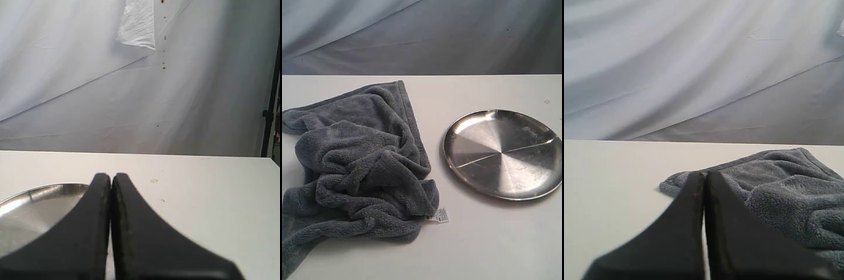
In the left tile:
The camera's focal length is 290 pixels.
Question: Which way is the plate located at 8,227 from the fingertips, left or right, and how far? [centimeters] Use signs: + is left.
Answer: 15.4

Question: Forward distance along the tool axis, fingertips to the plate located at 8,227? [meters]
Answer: 0.275

